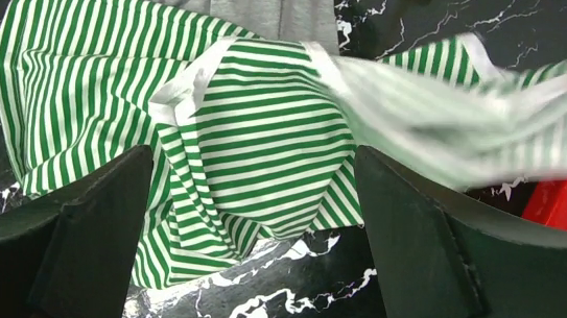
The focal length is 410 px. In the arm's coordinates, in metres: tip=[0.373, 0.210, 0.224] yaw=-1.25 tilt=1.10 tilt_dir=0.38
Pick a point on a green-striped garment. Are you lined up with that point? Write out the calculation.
Green-striped garment: at (254, 133)
Going straight down, the gripper lands at: (278, 176)
Error right in the image ≈ -0.016 m
Error up in the image ≈ 0.029 m
Image right, in the arm's axes = (cos(yaw), sin(yaw)) = (cos(-1.25), sin(-1.25)) = (0.315, -0.949)
Image up, in the arm's axes = (-sin(yaw), cos(yaw)) = (0.949, 0.315)
Move = error right × image right + error up × image up = -0.016 × (0.315, -0.949) + 0.029 × (0.949, 0.315) = (0.022, 0.024) m
Target = tip + move = (0.373, 0.210) + (0.022, 0.024) = (0.395, 0.234) m
Length of the move = √(0.022² + 0.024²) = 0.033 m
Lined up (within 0.02 m)? 0.033 ≥ 0.02, so no
